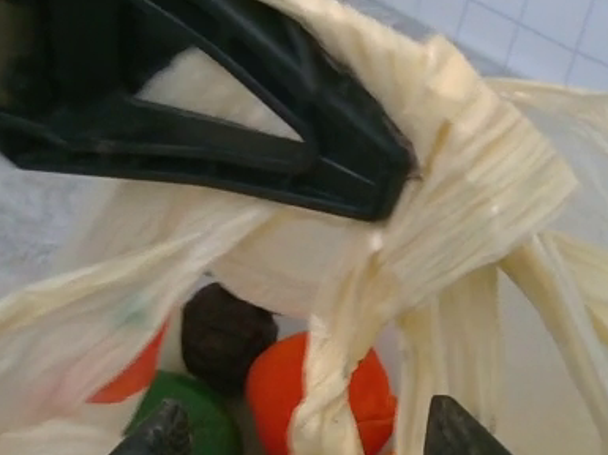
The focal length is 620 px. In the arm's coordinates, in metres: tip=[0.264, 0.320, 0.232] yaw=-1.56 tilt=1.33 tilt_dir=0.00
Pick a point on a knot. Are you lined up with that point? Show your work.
Knot: pixel (477, 165)
Going straight down, the gripper lands: below the picture
Gap right in the picture: about 0.022 m
Gap up in the picture: about 0.015 m
Picture right, in the arm's axes = (cos(yaw), sin(yaw)) = (cos(-1.56), sin(-1.56)) = (0.011, -1.000)
Picture up, in the arm's axes = (-sin(yaw), cos(yaw)) = (1.000, 0.011)
Move = gap right * picture right + gap up * picture up = 0.022 * (0.011, -1.000) + 0.015 * (1.000, 0.011) = (0.015, -0.022) m
Target = tip + move = (0.264, 0.320) + (0.015, -0.022) = (0.279, 0.298) m
Distance to move = sqrt(0.015^2 + (-0.022)^2) = 0.027 m
Lined up (within 0.02 m)? 0.027 >= 0.02, so no
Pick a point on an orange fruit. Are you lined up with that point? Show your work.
Orange fruit: pixel (273, 392)
Going straight down, the gripper lands: below the picture
Gap right in the picture: about -0.011 m
Gap up in the picture: about 0.116 m
Picture right, in the arm's axes = (cos(yaw), sin(yaw)) = (cos(-1.56), sin(-1.56)) = (0.011, -1.000)
Picture up, in the arm's axes = (-sin(yaw), cos(yaw)) = (1.000, 0.011)
Move = gap right * picture right + gap up * picture up = -0.011 * (0.011, -1.000) + 0.116 * (1.000, 0.011) = (0.116, 0.012) m
Target = tip + move = (0.264, 0.320) + (0.116, 0.012) = (0.380, 0.332) m
Distance to move = sqrt(0.116^2 + 0.012^2) = 0.117 m
Lined up (within 0.02 m)? 0.117 >= 0.02, so no
